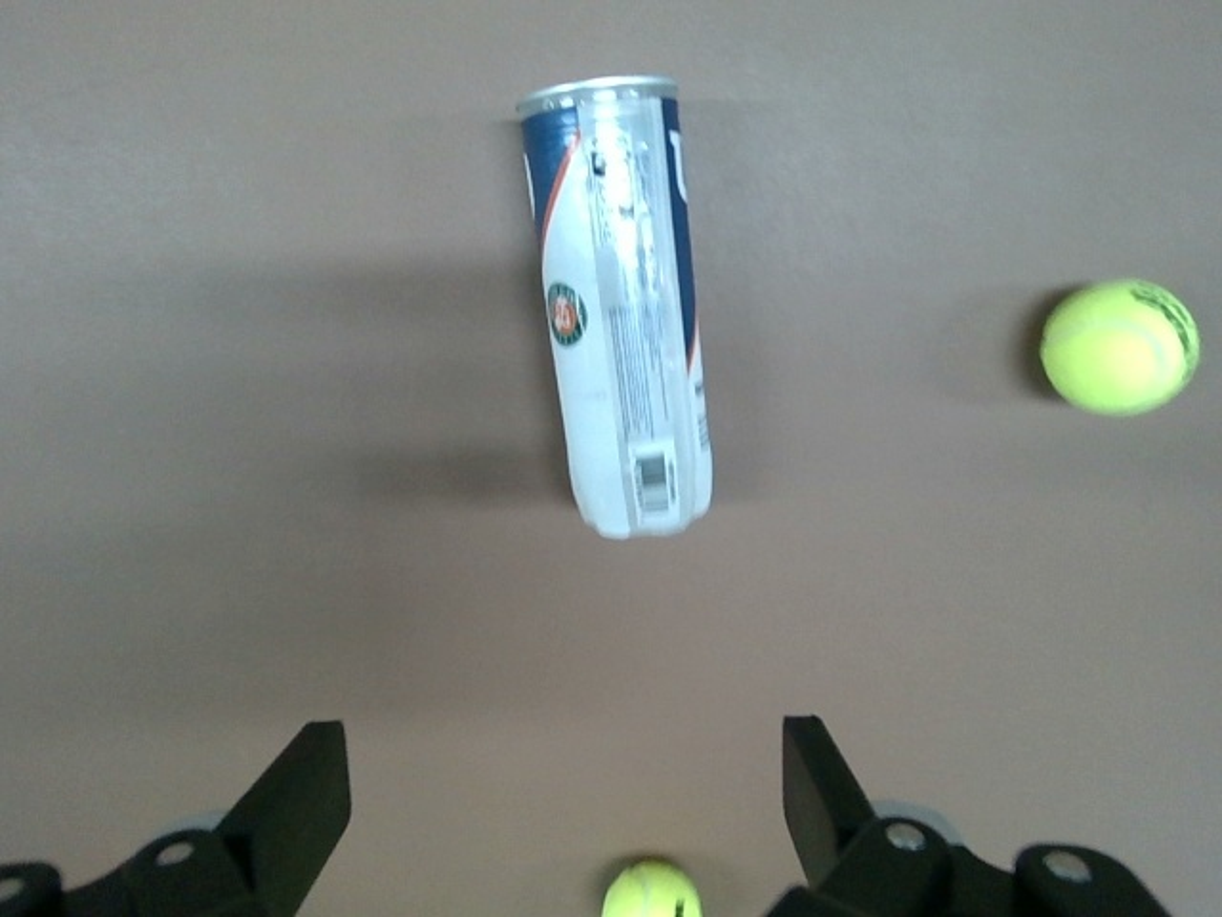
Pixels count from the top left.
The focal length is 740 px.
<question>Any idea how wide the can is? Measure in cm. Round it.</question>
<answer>Maybe 7cm.</answer>
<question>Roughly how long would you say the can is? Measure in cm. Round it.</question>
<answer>Somewhere around 20cm.</answer>
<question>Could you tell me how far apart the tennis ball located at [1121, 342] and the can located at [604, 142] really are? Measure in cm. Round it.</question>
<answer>About 26cm.</answer>
